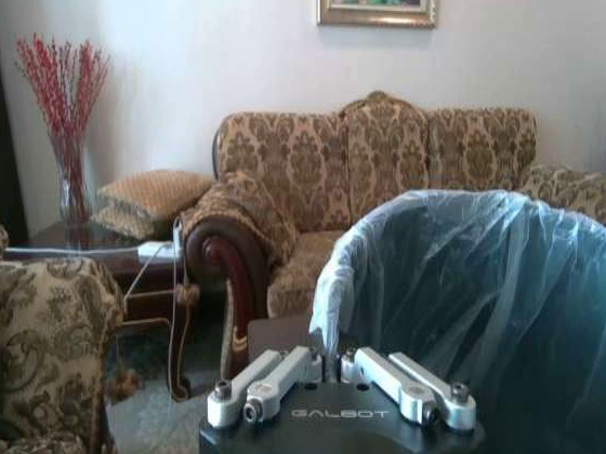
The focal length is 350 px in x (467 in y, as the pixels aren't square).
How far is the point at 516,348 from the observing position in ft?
1.021

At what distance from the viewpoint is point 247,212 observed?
1.615 m

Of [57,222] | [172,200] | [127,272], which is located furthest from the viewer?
[57,222]

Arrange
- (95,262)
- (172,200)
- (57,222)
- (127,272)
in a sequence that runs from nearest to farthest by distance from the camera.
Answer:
(95,262), (127,272), (172,200), (57,222)

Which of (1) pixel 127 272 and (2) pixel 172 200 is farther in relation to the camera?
(2) pixel 172 200

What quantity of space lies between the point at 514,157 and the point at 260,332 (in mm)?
2014

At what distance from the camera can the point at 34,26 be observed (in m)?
2.024

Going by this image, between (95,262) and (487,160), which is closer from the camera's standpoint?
(95,262)

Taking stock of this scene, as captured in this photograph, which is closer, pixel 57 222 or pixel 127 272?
pixel 127 272

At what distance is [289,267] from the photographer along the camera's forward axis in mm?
1580

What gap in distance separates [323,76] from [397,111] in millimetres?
524

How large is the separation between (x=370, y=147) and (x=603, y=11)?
2.059m

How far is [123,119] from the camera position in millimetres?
2166

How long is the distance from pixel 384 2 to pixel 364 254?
2.366m

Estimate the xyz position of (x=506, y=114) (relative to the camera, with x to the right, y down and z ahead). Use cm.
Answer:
(134.2, -55.9, 227.5)

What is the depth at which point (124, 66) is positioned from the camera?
212.5cm

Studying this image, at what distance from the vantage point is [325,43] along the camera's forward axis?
2.297m

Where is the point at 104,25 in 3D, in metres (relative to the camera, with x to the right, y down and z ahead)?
(-1.160, -0.886, 2.076)

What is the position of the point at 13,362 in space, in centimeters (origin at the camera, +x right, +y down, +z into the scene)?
(-66.1, 23.3, 81.7)

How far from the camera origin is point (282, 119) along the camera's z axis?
2.039 m

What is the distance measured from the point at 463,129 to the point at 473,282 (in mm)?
2120

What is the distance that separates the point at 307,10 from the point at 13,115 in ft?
5.946

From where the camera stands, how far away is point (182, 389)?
5.272 ft
